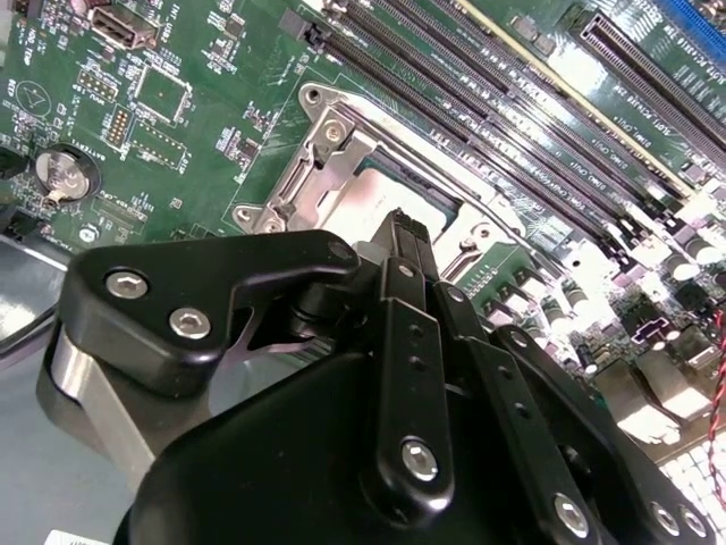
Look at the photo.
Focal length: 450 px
> What's the range from the camera to pixel column 563, row 135 in cm?
Pixel column 563, row 135 has a depth from the camera of 15.7 centimetres.
> Could you estimate how far pixel column 554, row 287 is from the camera in cm?
The camera is separated from pixel column 554, row 287 by 19.4 centimetres.
> What's the distance to pixel column 75, row 487 from the camera position in cm?
Seen from the camera, pixel column 75, row 487 lies at a depth of 14.1 centimetres.
> Along the viewing direction, how far away is pixel column 458, row 253 in cm?
Looking through the camera, pixel column 458, row 253 is about 18.1 centimetres away.
> Let me check the distance from pixel column 357, row 282 to pixel column 75, row 487. Answer in cm.
The actual distance between pixel column 357, row 282 and pixel column 75, row 487 is close to 11.4 centimetres.
> Camera distance of pixel column 123, row 56 in cm?
Relative to the camera, pixel column 123, row 56 sits at a depth of 15.2 centimetres.
